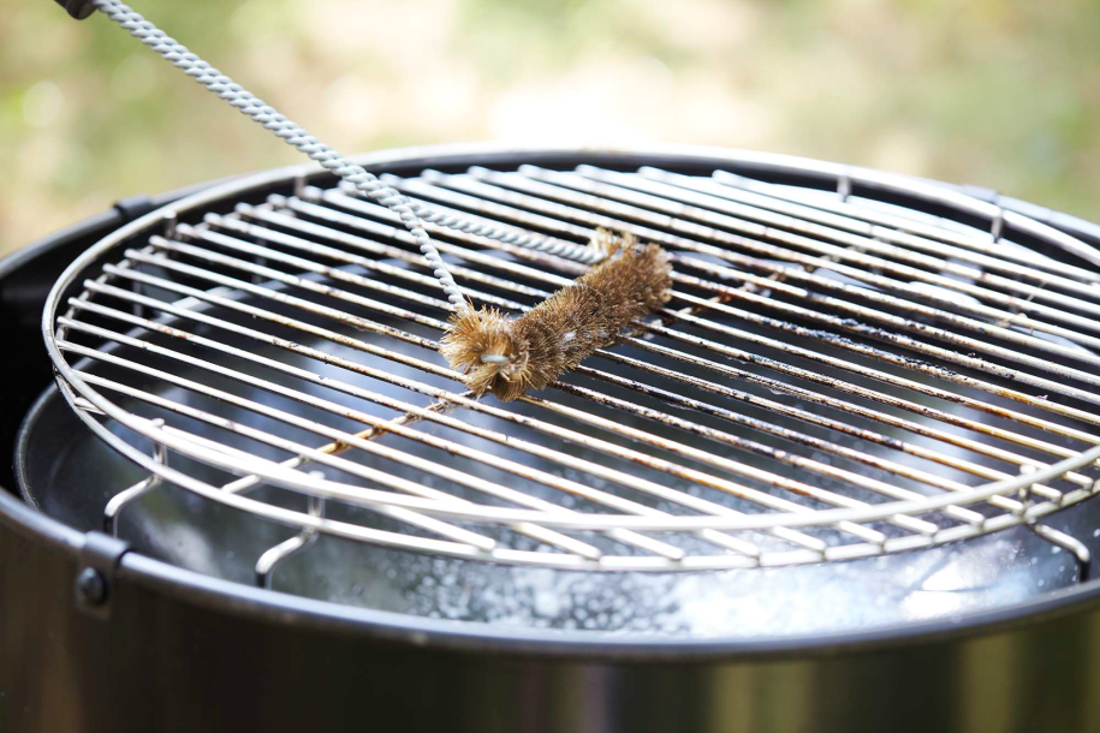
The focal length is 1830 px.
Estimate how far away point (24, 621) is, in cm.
66.3
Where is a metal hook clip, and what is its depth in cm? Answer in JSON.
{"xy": [290, 543], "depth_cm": 66.1}
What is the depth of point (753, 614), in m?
0.806
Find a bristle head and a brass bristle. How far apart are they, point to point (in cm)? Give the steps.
Bristle head: at (485, 349), depth ≈ 71.0 cm
Brass bristle: at (560, 321), depth ≈ 74.0 cm
Difference in the image plane ≈ 3.2 cm
Depth difference = 74.0 - 71.0 = 3.0 cm
Total distance = sqrt(difference in the image plane^2 + depth difference^2) = sqrt(3.2^2 + 3.0^2) = 4.4 cm
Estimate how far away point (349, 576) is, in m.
0.831
